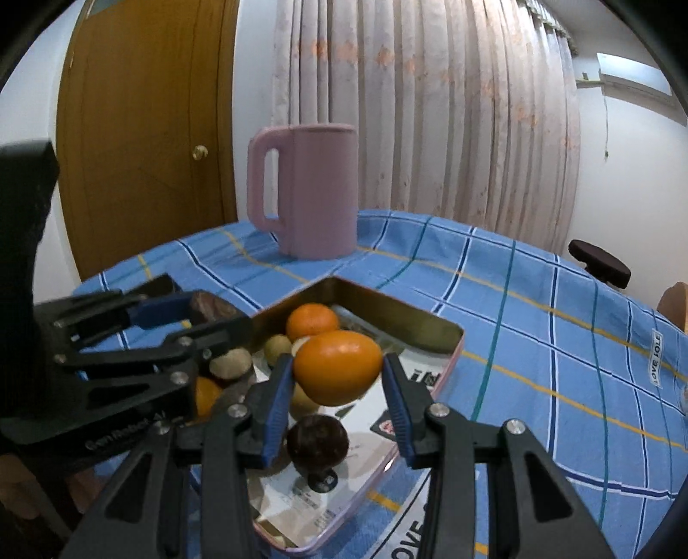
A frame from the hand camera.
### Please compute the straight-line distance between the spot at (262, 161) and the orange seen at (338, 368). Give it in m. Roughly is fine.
0.33

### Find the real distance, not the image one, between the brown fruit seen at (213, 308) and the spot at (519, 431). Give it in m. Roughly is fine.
0.16

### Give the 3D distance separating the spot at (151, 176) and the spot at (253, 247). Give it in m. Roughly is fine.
0.72

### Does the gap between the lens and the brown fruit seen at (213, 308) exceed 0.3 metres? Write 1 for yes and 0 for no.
0

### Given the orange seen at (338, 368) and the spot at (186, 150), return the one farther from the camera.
spot at (186, 150)

